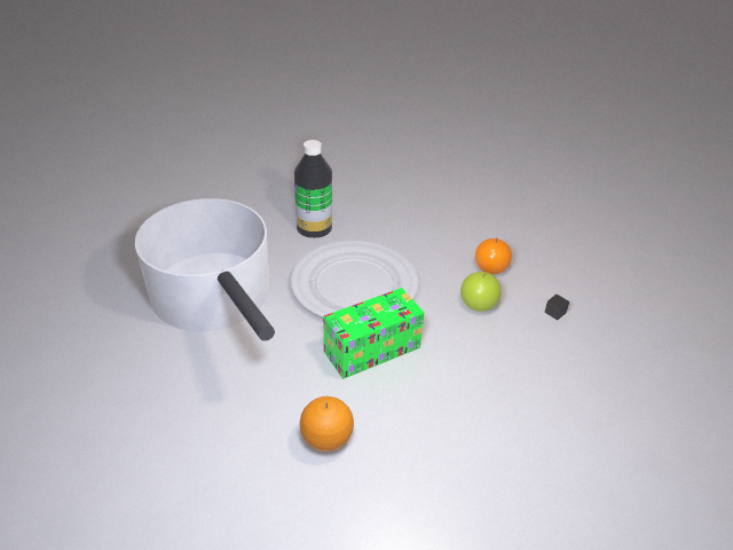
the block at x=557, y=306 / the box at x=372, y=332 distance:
32.3 centimetres
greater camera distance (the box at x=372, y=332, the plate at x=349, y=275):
the plate
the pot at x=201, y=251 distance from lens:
119.6 centimetres
